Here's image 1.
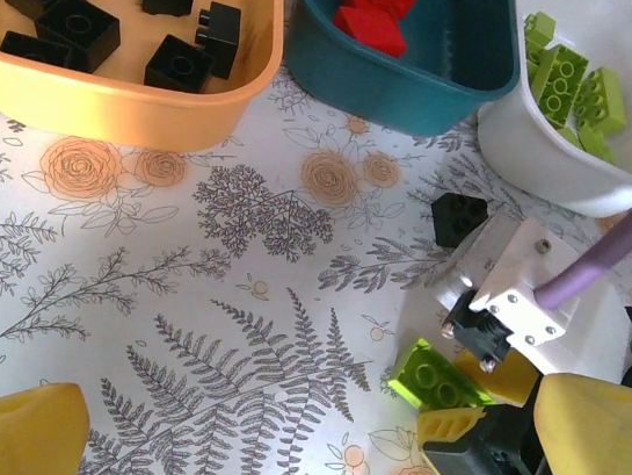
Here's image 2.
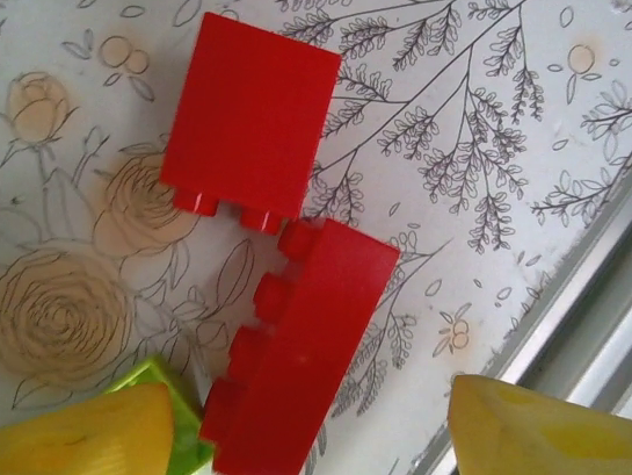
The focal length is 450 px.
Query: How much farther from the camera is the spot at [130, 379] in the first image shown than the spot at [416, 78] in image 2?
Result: 7.3 centimeters
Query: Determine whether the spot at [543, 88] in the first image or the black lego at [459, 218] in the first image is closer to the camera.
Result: the black lego at [459, 218] in the first image
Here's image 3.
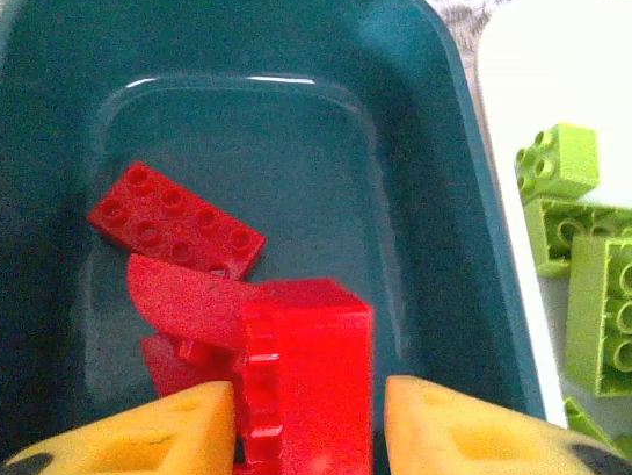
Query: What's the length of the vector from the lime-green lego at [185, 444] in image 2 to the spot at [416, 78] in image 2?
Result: around 12.1 centimeters
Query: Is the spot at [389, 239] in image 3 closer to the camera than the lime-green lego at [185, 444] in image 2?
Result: no
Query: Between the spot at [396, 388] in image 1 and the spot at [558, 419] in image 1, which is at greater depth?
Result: the spot at [396, 388] in image 1
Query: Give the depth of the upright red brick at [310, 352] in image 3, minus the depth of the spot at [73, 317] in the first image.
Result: -12.2 centimeters
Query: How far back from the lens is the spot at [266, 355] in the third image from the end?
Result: around 23.6 centimeters
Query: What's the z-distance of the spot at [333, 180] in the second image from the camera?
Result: around 13.2 centimeters
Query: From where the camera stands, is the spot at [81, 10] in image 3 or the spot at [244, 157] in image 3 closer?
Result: the spot at [81, 10] in image 3
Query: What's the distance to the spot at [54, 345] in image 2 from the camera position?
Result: around 12.2 centimeters
